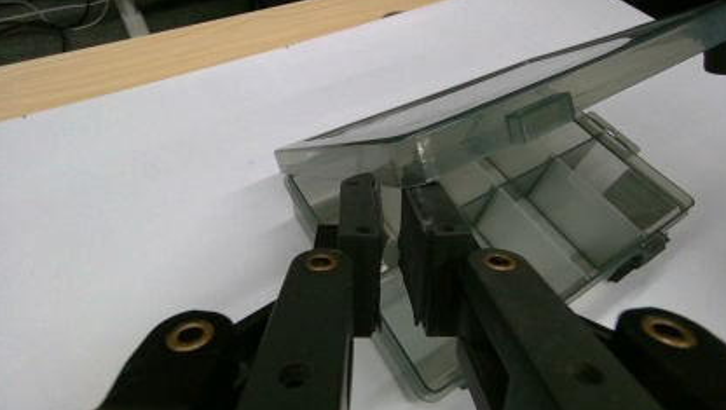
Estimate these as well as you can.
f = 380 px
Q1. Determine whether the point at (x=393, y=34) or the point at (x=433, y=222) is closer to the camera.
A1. The point at (x=433, y=222).

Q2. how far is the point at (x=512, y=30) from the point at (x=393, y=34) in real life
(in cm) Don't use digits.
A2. Twelve centimetres.

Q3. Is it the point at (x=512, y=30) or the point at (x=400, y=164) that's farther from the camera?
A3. The point at (x=512, y=30).

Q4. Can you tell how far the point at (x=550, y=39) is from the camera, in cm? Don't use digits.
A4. Thirty-eight centimetres.

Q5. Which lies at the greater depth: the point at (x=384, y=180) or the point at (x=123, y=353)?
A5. The point at (x=123, y=353).

